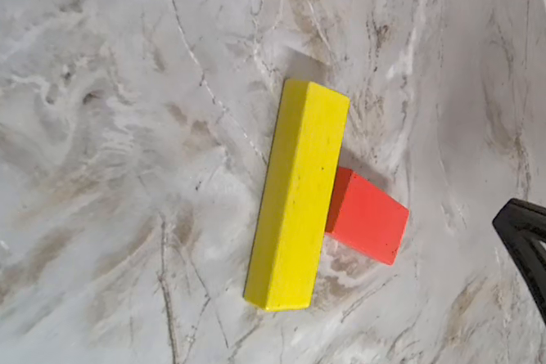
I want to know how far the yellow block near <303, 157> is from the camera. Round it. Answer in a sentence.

The distance between the lens and the yellow block near <303, 157> is 22 cm.

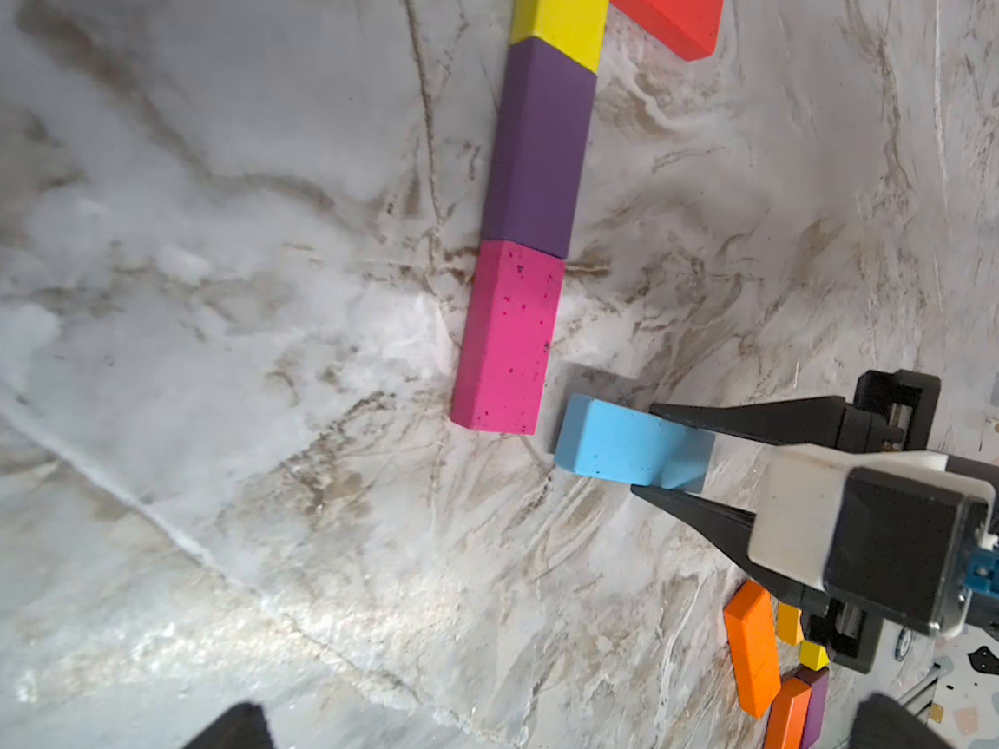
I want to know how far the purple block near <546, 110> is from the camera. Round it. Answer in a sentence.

The distance between the lens and the purple block near <546, 110> is 19 cm.

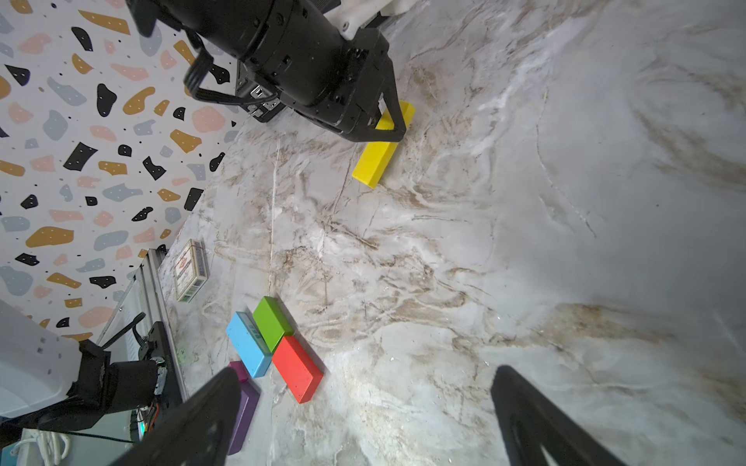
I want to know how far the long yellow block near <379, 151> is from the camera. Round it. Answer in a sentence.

The distance between the lens and the long yellow block near <379, 151> is 28 cm.

